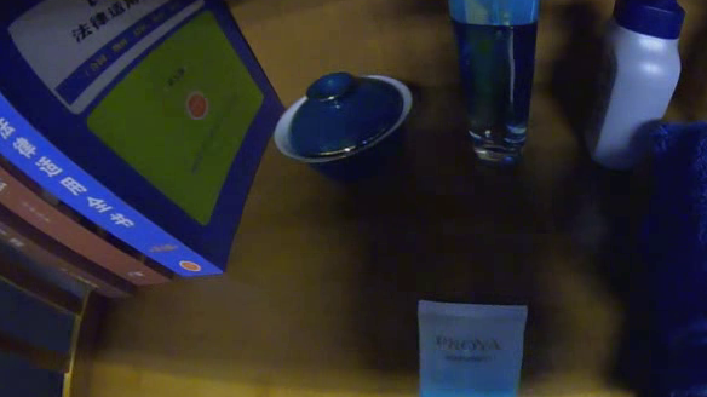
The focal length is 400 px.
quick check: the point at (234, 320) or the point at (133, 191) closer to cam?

the point at (133, 191)

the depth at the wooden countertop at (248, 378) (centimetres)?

18.5cm

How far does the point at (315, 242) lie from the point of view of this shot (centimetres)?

22.6cm

